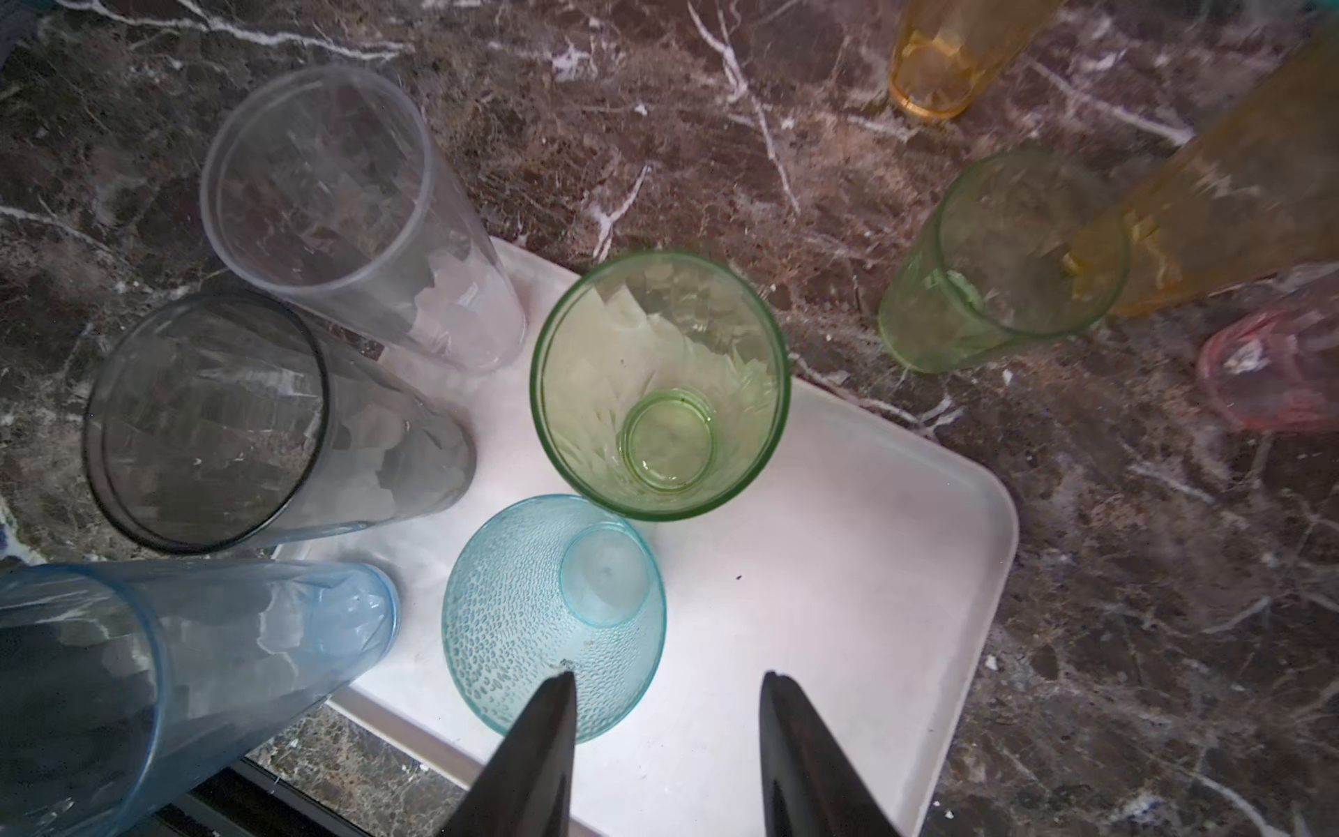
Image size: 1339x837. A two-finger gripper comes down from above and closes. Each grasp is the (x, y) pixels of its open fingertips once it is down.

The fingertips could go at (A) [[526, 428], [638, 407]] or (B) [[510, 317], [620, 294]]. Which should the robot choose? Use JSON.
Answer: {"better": "A", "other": "finger_hits_object"}

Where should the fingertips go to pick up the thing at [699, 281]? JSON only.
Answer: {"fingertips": [[534, 446], [771, 491]]}

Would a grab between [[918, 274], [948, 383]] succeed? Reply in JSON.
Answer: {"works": false, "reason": "finger_hits_object"}

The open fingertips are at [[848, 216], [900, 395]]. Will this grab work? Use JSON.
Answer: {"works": false, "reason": "slips"}

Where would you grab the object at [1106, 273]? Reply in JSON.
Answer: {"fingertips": [[918, 200], [974, 377]]}

